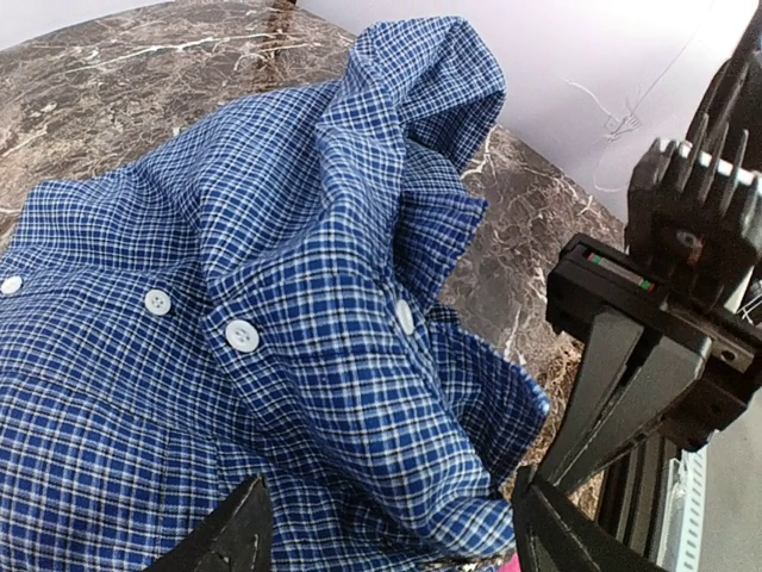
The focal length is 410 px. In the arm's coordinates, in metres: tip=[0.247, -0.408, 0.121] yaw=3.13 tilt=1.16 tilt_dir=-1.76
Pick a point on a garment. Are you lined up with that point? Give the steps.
Garment: pixel (223, 316)
Where the gripper would land if lowered straight down: (302, 533)
Offset right in the picture ≈ -0.050 m
Offset up in the picture ≈ 0.057 m
Picture right, in the arm's axes = (cos(yaw), sin(yaw)) = (cos(3.13), sin(3.13)) = (-1.000, 0.012)
Picture up, in the arm's axes = (-sin(yaw), cos(yaw)) = (-0.012, -1.000)
Move = offset right × picture right + offset up × picture up = -0.050 × (-1.000, 0.012) + 0.057 × (-0.012, -1.000) = (0.049, -0.058) m
Goal = tip + move = (0.247, -0.408) + (0.049, -0.058) = (0.296, -0.466) m
Length of the move = √(0.049² + (-0.058)²) = 0.076 m
Lined up (within 0.02 m)? 0.076 ≥ 0.02, so no
